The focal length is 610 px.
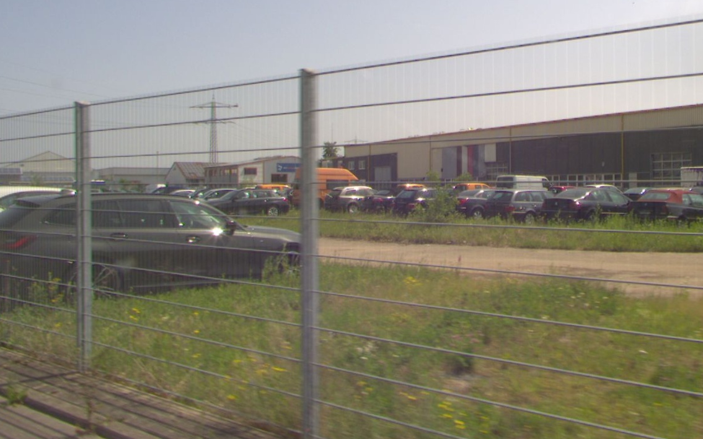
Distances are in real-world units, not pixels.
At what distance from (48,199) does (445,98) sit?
4.00 metres

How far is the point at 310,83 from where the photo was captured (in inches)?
139

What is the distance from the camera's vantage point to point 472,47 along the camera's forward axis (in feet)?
9.19

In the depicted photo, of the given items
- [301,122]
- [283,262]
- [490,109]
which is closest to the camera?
[490,109]

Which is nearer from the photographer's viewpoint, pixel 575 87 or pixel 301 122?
pixel 575 87

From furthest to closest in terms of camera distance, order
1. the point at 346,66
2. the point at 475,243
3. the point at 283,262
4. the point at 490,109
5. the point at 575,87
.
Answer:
1. the point at 475,243
2. the point at 283,262
3. the point at 346,66
4. the point at 490,109
5. the point at 575,87

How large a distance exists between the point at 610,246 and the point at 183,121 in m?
13.7

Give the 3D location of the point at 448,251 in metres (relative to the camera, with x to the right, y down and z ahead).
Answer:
(2.60, 0.82, 16.10)

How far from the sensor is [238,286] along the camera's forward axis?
863 cm

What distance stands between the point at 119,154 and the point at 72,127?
0.62 m

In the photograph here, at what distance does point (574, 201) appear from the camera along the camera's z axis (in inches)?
757

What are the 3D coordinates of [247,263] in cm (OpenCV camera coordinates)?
(-150, 62, 937)

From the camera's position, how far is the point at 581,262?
44.1 ft

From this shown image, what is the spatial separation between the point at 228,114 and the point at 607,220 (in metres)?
17.3

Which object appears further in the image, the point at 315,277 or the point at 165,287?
the point at 315,277

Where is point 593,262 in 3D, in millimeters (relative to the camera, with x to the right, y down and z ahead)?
(5474, 965, 13302)

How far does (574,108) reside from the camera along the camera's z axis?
8.10 feet

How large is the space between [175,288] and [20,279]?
2528mm

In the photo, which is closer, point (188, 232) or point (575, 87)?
point (575, 87)

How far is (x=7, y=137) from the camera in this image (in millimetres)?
6023

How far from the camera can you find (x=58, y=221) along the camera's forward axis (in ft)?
17.8

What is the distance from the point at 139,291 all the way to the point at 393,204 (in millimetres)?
18826

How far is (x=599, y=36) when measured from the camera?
2.35 meters
